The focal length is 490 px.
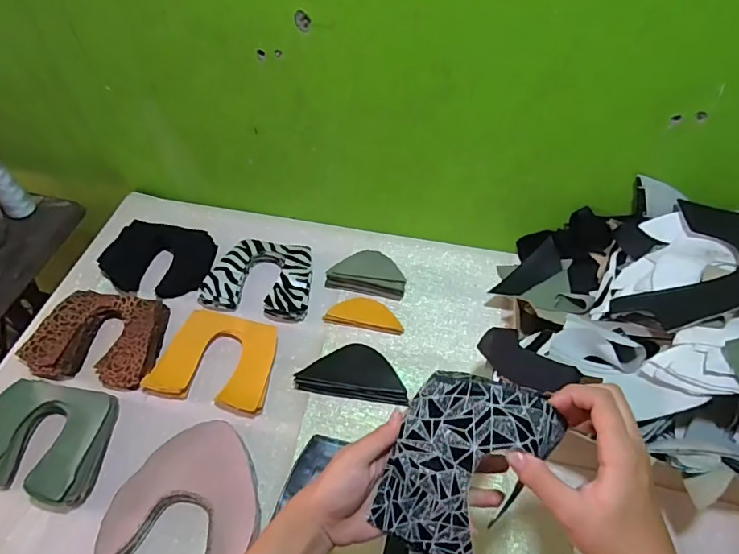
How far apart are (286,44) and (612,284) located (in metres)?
0.528

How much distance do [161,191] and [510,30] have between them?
66.2 cm

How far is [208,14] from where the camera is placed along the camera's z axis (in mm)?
592

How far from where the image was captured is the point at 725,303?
535 millimetres

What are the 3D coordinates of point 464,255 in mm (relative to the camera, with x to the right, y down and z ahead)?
(158, -36, 812)

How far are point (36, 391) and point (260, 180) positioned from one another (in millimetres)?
439

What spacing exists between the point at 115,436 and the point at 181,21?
20.68 inches

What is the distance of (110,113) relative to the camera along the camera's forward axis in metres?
0.792

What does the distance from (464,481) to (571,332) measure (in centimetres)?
30.5

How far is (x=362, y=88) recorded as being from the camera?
651 millimetres

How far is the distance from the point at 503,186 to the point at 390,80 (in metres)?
0.224

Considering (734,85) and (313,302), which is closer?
(734,85)

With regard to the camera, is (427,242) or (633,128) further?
(427,242)

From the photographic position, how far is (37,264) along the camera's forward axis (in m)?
0.828

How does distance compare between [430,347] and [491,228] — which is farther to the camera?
[491,228]

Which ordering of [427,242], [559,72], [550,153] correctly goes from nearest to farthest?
[559,72] < [550,153] < [427,242]

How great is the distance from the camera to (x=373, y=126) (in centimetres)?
69.9

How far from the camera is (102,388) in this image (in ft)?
2.120

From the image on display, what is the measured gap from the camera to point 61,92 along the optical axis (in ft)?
2.558

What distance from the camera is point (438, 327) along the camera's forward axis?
71.1cm

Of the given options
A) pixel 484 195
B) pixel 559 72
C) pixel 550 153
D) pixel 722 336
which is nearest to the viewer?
pixel 722 336

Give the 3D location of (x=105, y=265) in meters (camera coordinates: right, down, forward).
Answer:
(-0.411, -0.018, 0.757)

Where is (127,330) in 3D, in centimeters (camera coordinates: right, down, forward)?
(-34.2, 7.6, 68.8)
